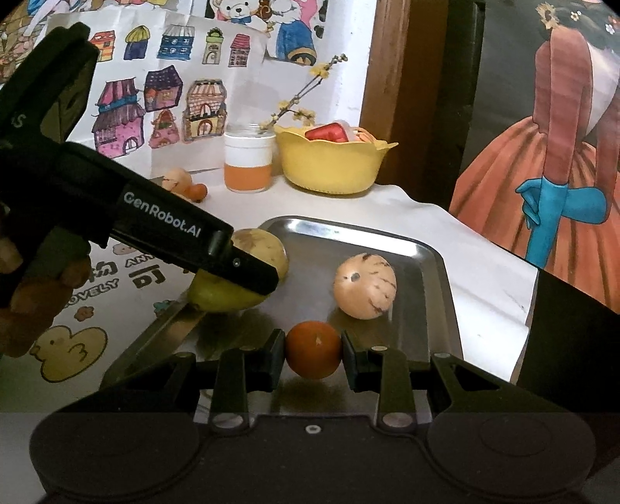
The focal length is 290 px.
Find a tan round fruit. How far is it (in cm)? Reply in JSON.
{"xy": [364, 282], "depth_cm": 20.6}
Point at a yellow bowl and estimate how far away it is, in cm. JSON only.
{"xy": [315, 165], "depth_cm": 43.2}
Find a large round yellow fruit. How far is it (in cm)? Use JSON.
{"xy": [214, 294], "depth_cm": 17.4}
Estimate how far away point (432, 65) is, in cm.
53.0
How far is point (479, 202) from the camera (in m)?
0.653
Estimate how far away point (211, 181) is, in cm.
46.4
